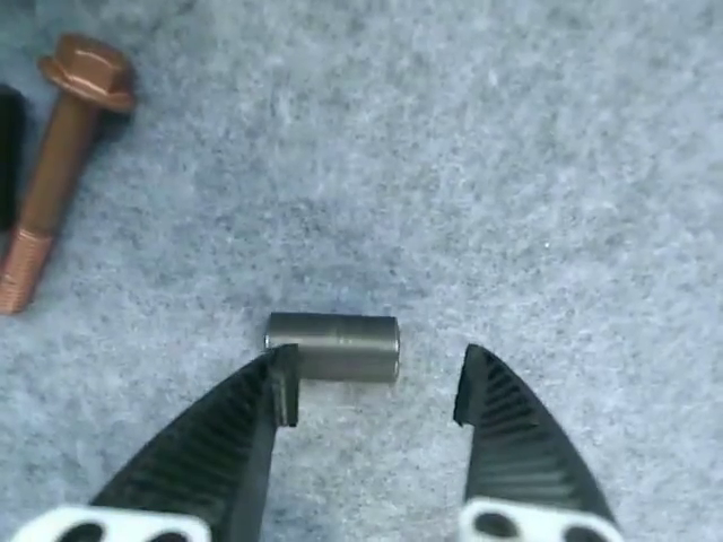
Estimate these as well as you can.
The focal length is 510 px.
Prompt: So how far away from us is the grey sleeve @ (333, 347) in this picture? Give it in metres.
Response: 0.133

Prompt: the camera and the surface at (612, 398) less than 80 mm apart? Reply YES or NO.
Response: NO

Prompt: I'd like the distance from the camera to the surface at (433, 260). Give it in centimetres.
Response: 13.7

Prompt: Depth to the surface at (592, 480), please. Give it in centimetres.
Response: 8.4

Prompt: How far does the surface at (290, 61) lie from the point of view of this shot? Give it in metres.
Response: 0.121

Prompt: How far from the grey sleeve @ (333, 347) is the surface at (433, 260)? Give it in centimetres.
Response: 3.5

